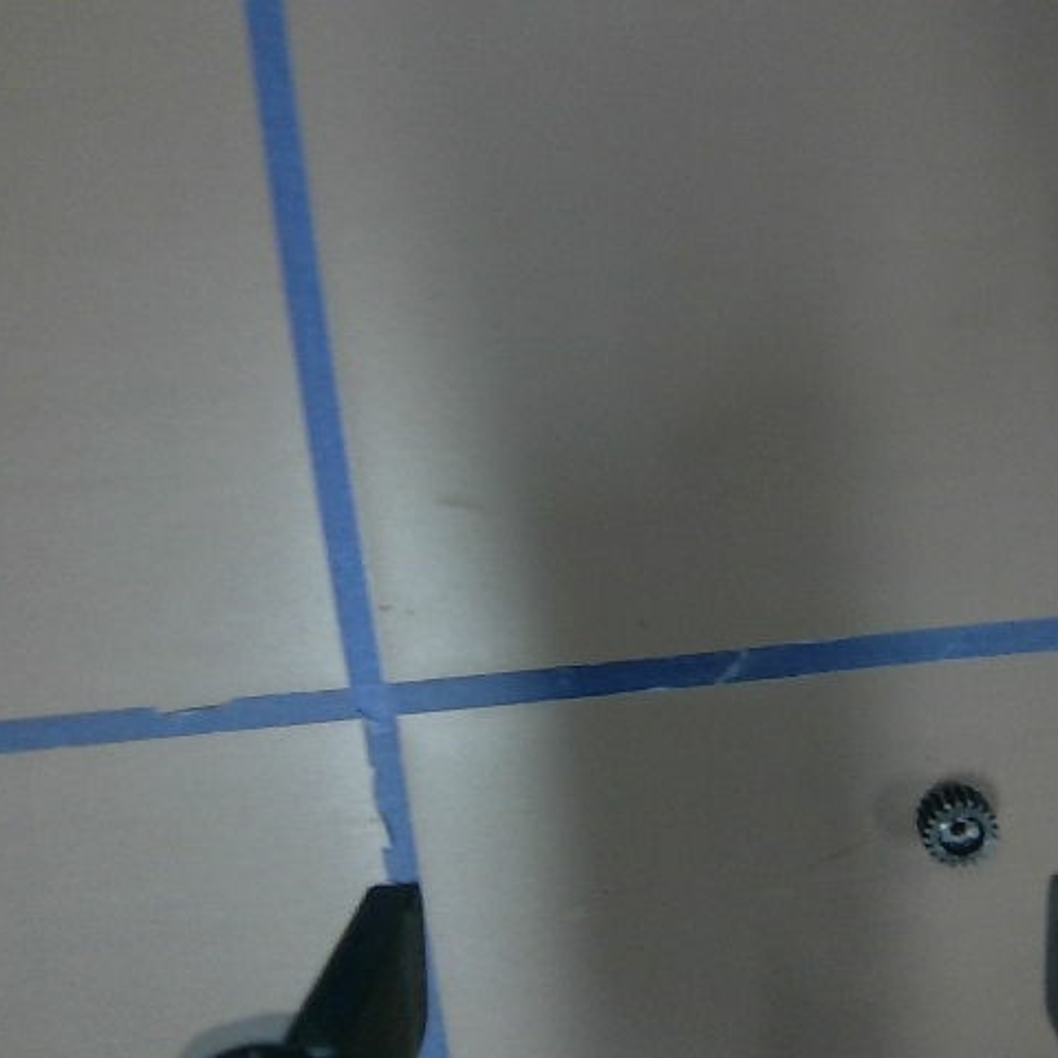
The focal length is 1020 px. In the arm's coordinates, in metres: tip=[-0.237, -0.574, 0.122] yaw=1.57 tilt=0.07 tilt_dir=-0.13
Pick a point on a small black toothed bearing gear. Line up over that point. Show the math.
Small black toothed bearing gear: at (959, 832)
Where the gripper would land: (700, 650)
Error right in the image: about 0.074 m
Error up in the image: about -0.055 m
Image right, in the arm's axes = (cos(yaw), sin(yaw)) = (cos(1.57), sin(1.57)) = (0.001, 1.000)
Image up, in the arm's axes = (-sin(yaw), cos(yaw)) = (-1.000, 0.001)
Move = error right * image right + error up * image up = 0.074 * (0.001, 1.000) + (-0.055) * (-1.000, 0.001) = (0.055, 0.074) m
Target = tip + move = (-0.237, -0.574) + (0.055, 0.074) = (-0.182, -0.500) m
Length of the move = sqrt(0.055^2 + 0.074^2) = 0.092 m
Lined up before moving (within 0.02 m)? 0.092 >= 0.02, so no
